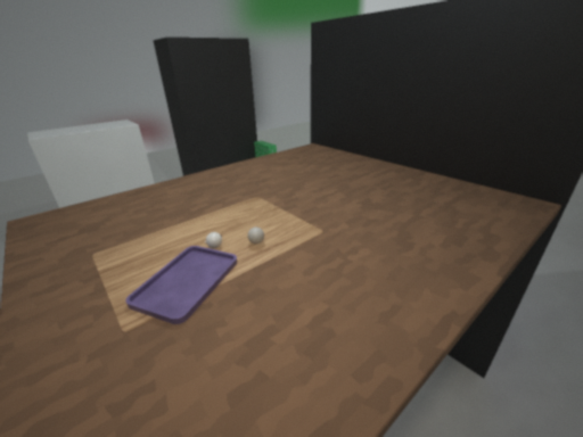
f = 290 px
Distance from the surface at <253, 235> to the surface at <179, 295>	218 mm
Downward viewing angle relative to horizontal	29°
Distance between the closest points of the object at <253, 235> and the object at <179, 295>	60 mm
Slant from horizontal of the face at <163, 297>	0°
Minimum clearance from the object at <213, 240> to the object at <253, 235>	64 mm
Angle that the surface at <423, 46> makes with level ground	90°
